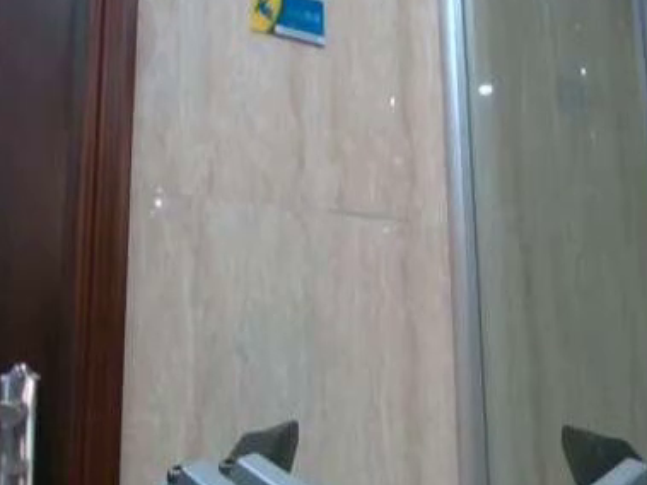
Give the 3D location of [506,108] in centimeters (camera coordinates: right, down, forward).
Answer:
(29.5, -16.3, 86.5)

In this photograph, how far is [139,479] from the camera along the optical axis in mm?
699

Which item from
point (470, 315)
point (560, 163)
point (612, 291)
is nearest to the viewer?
point (612, 291)

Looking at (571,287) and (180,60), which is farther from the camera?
(180,60)

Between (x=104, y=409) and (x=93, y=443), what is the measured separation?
0.101ft

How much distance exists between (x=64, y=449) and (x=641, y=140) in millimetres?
726

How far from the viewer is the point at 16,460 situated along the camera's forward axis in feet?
2.420

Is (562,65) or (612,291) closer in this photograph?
(612,291)

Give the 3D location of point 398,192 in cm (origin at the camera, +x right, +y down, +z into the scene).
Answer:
(12.2, -6.1, 88.5)

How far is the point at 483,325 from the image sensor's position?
84.6cm

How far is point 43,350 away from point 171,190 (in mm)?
226

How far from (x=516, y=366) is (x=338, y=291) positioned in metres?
0.275

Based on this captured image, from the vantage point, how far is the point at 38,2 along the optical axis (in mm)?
861

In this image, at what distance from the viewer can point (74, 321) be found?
0.708 metres

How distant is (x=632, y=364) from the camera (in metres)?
0.599

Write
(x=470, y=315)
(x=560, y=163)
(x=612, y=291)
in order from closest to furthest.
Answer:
(x=612, y=291) < (x=560, y=163) < (x=470, y=315)

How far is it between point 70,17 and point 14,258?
0.275 metres

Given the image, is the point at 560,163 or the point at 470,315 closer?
the point at 560,163

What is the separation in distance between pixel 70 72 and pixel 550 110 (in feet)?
2.253

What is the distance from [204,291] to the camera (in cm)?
76.1

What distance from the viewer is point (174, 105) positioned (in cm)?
79.6

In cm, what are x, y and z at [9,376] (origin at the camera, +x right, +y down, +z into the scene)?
(-38.9, 12.7, 75.5)

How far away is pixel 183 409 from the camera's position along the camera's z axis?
0.729 metres
